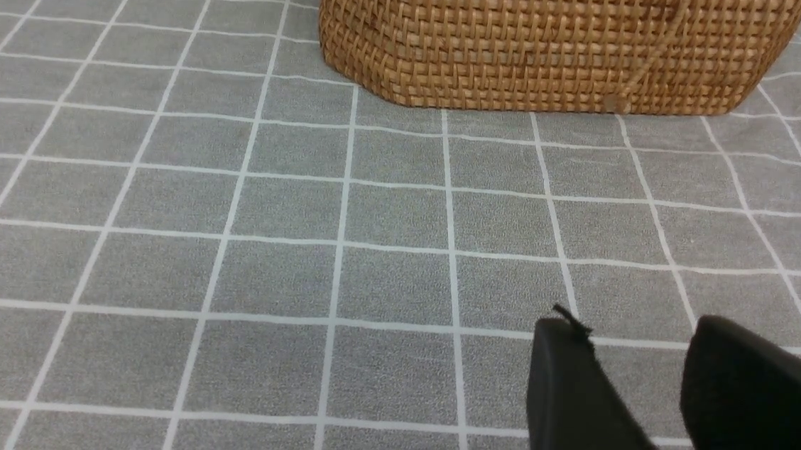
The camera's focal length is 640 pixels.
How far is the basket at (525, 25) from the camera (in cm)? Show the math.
Real span ≈ 24.2 cm
Edge pixels: (319, 26), (796, 26)
Span in pixels = 796 - 319 = 477 px
Depth = focal length · real span / span in pixels = 640 · 24.2 / 477 = 32.5 cm
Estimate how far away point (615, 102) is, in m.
0.339
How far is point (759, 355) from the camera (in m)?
0.098
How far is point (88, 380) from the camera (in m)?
0.216
